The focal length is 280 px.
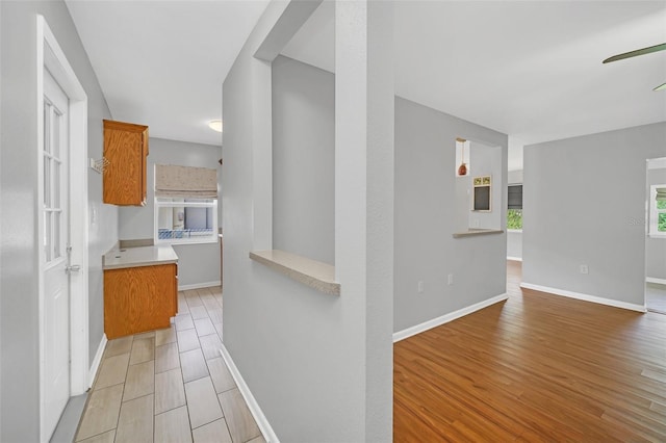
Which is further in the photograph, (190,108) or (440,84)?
(190,108)

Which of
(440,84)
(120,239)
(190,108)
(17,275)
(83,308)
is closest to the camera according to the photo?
(17,275)

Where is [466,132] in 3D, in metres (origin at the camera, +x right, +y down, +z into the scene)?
(1.79, -1.19, 3.70)

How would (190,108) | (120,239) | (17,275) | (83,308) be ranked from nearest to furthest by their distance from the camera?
1. (17,275)
2. (83,308)
3. (190,108)
4. (120,239)

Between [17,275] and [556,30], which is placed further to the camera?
[556,30]

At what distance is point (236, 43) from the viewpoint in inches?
80.0

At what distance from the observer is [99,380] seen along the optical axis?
2.19 metres

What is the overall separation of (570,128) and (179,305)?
6.22m

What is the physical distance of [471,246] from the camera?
3.72 meters

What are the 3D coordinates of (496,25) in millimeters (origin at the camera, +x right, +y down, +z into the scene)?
(1083, -1297, 1828)

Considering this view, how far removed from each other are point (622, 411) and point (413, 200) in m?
2.22

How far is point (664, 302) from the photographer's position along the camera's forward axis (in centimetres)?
416

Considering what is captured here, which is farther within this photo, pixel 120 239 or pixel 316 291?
pixel 120 239

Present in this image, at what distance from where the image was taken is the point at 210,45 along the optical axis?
81.3 inches

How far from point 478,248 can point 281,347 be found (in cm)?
326

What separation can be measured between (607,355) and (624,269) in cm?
213

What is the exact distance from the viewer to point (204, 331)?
313cm

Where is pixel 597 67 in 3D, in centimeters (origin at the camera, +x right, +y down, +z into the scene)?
(223, -130, 233)

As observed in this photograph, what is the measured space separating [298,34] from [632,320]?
198 inches

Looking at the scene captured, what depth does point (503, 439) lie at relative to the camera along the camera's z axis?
1.64 meters

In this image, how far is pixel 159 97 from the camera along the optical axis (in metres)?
2.99

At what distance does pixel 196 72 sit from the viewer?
2465 millimetres

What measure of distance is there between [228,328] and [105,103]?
2.82 m
